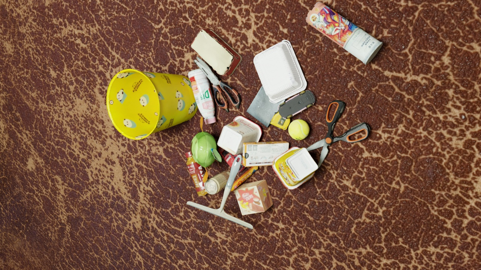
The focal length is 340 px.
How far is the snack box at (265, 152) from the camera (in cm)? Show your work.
Opposite edges: (242, 150), (288, 148)
Real size parallel to the image plane: about 15.0 cm
Apparent size = sqrt((288 - 242)^2 + (150 - 148)^2) = 46 px
Depth = focal length * real size / apparent size = 340 * 15.0 / 46 = 110.9 cm
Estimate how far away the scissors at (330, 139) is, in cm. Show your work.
Opposite edges: (317, 164), (370, 130)
Real size parallel to the image plane: about 19.3 cm
Apparent size = sqrt((370 - 317)^2 + (164 - 130)^2) = 63 px
Depth = focal length * real size / apparent size = 340 * 19.3 / 63 = 104.2 cm
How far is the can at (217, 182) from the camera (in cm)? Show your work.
Opposite edges: (204, 187), (229, 174)
Real size parallel to the image plane: about 10.3 cm
Apparent size = sqrt((229 - 204)^2 + (187 - 174)^2) = 28 px
Depth = focal length * real size / apparent size = 340 * 10.3 / 28 = 125.1 cm
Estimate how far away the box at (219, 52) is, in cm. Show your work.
Opposite edges: (196, 35), (235, 69)
Real size parallel to the image plane: about 17.6 cm
Apparent size = sqrt((235 - 196)^2 + (69 - 35)^2) = 52 px
Depth = focal length * real size / apparent size = 340 * 17.6 / 52 = 115.1 cm
